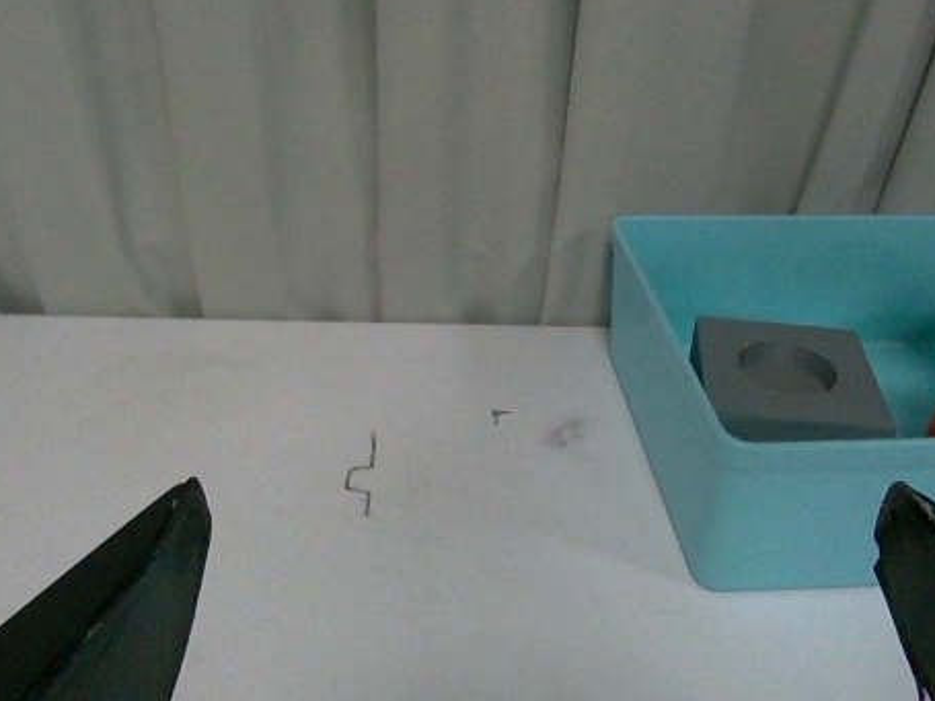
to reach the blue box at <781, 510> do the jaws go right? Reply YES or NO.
YES
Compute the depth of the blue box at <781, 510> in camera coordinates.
Around 37.4 centimeters
